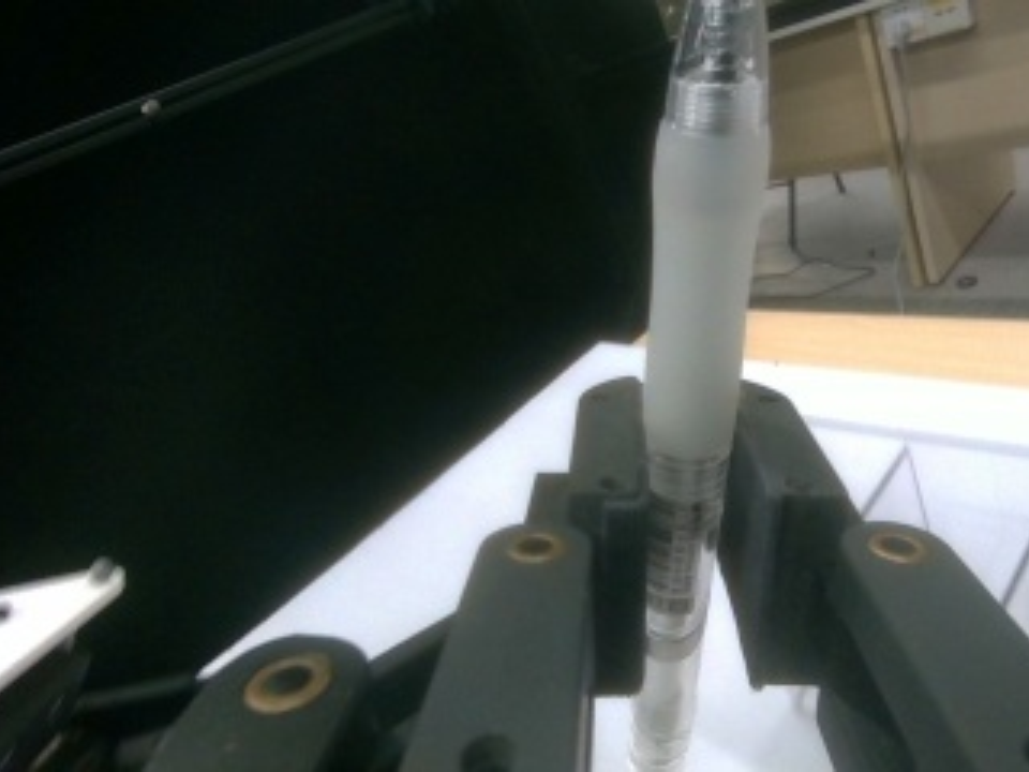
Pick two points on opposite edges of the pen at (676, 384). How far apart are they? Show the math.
Physical size ~ 1.1 cm
Edge pixels: (644, 383), (737, 387)
Apparent size = sqrt((737 - 644)**2 + (387 - 383)**2) = 93 px
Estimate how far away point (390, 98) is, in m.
1.241
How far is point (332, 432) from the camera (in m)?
1.199
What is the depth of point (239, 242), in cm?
110.3
